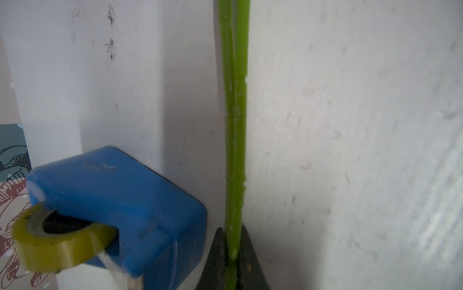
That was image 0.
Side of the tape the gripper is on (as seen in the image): right
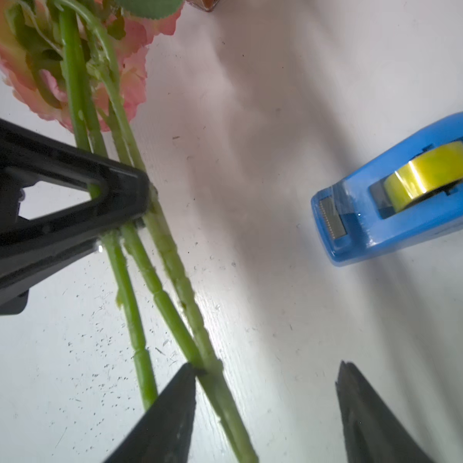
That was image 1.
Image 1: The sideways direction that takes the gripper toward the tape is right.
